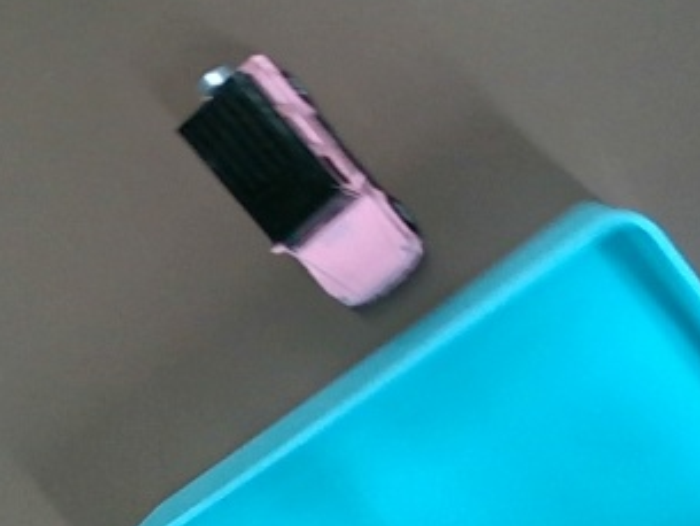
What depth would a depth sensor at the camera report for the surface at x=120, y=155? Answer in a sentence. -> The range from the camera to the surface at x=120, y=155 is 42cm.
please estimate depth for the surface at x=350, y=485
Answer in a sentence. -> The camera sees the surface at x=350, y=485 at a depth of 43cm.
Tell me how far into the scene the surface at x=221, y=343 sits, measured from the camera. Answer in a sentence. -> The camera is separated from the surface at x=221, y=343 by 43cm.
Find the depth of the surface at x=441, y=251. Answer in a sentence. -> The surface at x=441, y=251 sits 40cm from the camera.
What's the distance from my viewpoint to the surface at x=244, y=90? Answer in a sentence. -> The range from the camera to the surface at x=244, y=90 is 37cm.
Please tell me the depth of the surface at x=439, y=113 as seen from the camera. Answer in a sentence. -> In this image, the depth of the surface at x=439, y=113 is roughly 39cm.
